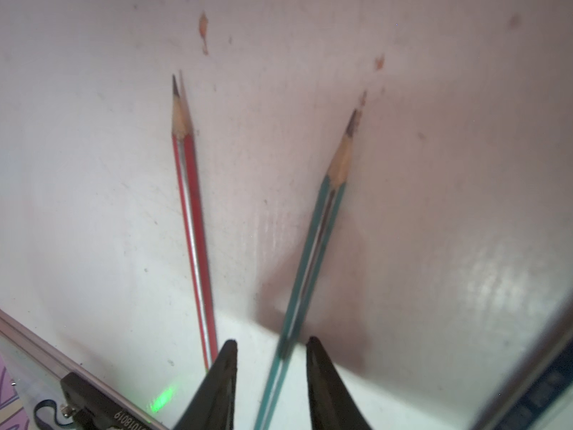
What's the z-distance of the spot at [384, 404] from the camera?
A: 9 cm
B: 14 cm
A
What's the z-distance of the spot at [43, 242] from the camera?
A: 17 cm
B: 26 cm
A
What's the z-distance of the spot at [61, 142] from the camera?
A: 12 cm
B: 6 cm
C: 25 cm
A
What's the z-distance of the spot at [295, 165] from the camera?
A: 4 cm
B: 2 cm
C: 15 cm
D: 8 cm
D
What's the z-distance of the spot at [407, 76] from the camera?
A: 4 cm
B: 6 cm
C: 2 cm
B
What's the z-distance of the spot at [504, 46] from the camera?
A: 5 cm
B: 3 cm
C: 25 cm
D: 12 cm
A
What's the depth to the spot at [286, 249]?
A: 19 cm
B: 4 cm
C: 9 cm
C
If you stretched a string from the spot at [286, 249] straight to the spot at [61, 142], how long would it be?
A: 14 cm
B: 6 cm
A
